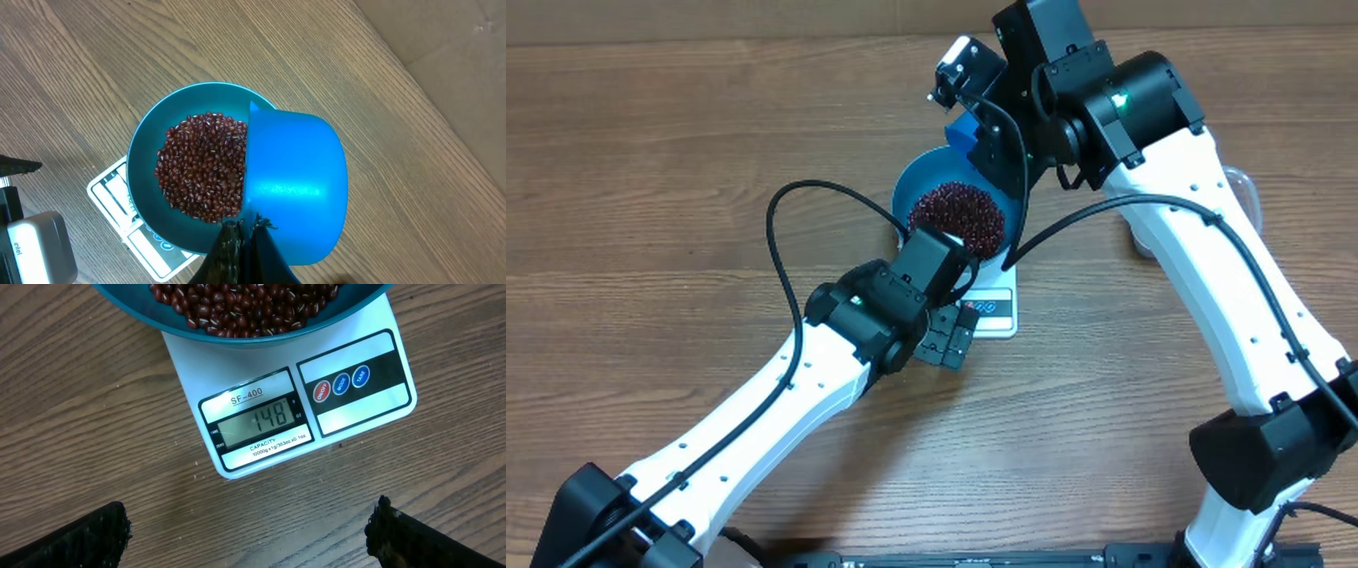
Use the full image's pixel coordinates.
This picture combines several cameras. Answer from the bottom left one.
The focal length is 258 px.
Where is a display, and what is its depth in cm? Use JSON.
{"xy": [261, 422], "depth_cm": 18.2}
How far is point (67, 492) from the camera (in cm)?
20.7
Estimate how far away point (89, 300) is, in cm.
20.3
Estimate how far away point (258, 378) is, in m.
0.178
